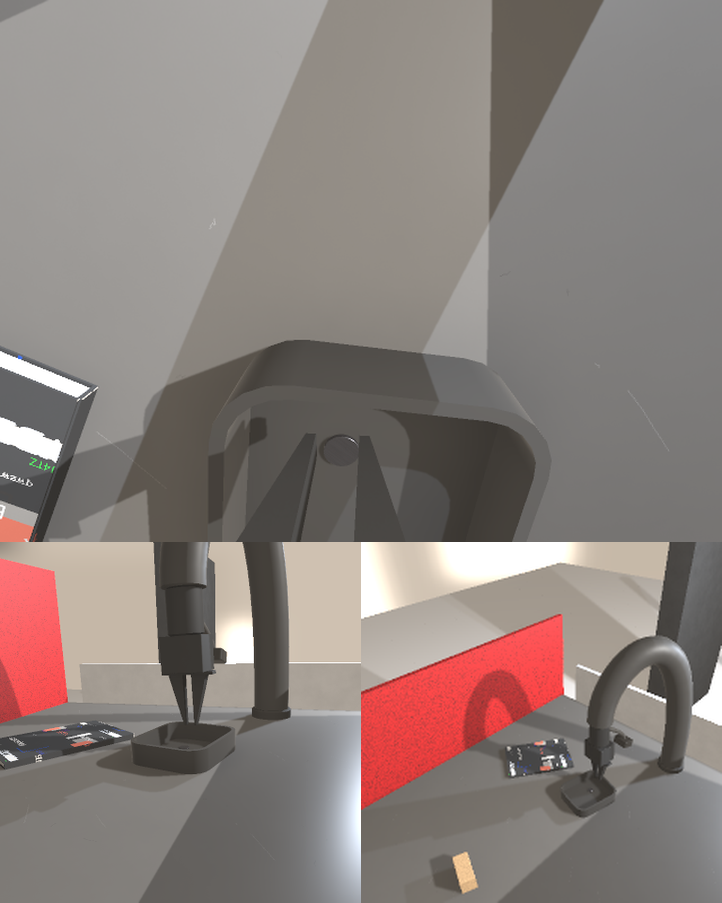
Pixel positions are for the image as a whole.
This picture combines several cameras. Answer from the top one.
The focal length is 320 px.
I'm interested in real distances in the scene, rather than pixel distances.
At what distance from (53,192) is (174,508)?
17.1 cm

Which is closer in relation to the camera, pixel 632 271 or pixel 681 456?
pixel 632 271

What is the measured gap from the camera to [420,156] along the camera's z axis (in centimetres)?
13.1

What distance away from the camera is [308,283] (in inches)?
5.70

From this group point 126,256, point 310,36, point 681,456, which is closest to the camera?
point 310,36

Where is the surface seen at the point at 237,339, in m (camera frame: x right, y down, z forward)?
(-0.058, 0.032, 0.152)

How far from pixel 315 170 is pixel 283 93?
0.099 ft

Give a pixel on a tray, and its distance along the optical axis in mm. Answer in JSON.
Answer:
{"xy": [414, 452], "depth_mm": 165}

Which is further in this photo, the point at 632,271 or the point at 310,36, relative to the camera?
the point at 632,271

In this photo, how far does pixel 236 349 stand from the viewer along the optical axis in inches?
6.03

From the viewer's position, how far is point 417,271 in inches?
5.64

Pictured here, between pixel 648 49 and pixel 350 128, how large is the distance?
115 millimetres

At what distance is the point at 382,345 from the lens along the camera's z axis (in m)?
0.153

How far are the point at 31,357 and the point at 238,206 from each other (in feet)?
0.416

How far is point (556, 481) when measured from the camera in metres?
0.174

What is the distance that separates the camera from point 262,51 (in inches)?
4.75

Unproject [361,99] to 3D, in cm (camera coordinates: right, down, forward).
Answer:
(0.0, -6.6, 12.5)

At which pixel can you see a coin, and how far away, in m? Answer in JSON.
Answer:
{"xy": [341, 450], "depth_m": 0.162}

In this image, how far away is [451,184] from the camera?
0.438ft
